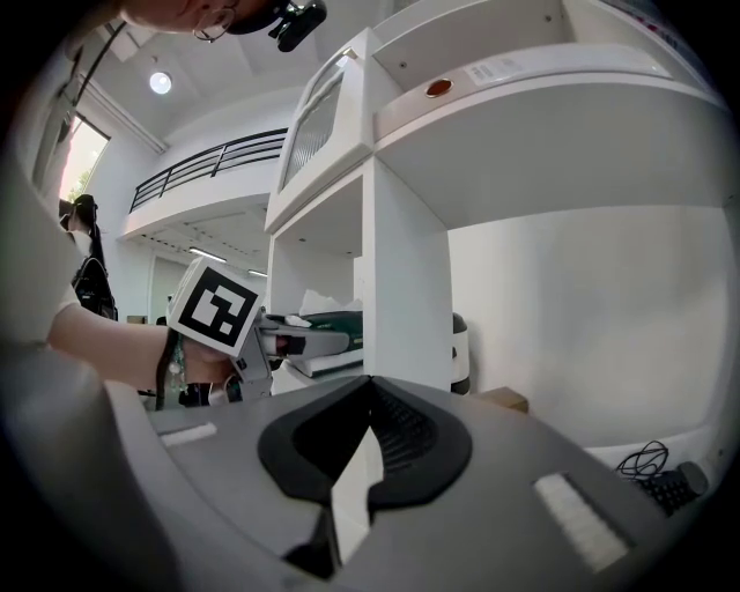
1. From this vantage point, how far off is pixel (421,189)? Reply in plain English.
About 7.9 in from the camera.
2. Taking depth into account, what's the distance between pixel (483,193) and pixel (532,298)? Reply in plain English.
Just about 29.1 in.
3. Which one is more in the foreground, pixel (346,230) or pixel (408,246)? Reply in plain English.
Closer: pixel (408,246)
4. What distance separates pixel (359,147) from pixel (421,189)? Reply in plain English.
They're about 3.7 in apart.
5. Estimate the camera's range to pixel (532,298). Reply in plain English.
Depth: 24.7 in.
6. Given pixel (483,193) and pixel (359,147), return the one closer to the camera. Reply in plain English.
The closer one is pixel (359,147).
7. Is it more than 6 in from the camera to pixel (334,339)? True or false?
True
